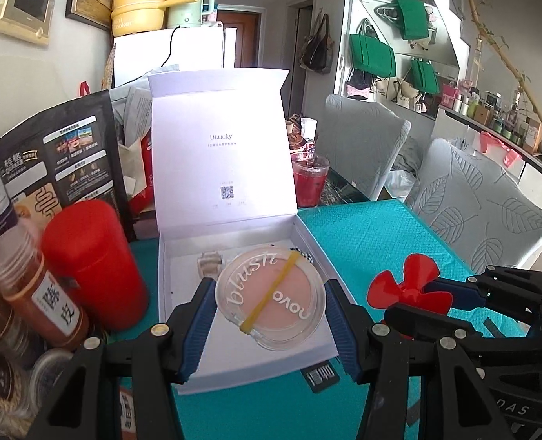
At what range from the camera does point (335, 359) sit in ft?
0.831

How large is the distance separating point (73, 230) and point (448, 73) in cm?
294.5

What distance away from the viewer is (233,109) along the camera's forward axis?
360 millimetres

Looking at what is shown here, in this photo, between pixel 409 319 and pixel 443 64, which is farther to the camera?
pixel 443 64

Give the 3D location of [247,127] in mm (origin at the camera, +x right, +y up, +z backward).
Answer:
(-38, 149, -366)

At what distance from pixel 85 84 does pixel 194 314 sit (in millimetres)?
878

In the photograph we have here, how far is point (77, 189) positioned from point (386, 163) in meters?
0.853

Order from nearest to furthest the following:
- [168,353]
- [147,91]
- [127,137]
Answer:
[168,353] → [147,91] → [127,137]

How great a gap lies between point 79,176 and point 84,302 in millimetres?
172

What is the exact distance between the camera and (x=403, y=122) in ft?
2.224

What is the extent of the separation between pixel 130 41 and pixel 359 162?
1010 mm

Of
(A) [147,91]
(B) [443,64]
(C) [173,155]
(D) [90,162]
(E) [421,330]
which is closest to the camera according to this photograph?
(E) [421,330]

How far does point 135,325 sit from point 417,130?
2.325 meters

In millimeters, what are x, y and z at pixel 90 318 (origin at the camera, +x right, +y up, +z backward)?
(-190, -104, -186)

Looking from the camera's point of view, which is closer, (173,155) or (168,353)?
(168,353)

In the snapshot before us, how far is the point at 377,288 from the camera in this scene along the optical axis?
0.132m

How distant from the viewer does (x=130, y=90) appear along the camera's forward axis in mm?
435

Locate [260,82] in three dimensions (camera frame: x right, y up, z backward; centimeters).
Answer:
(-1.6, 22.9, -35.3)

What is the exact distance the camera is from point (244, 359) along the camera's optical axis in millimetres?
245

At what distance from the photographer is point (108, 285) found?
0.677 feet

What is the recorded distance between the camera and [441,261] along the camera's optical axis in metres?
0.392

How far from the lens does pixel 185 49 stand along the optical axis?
71.8cm

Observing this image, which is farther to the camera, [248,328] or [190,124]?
[190,124]
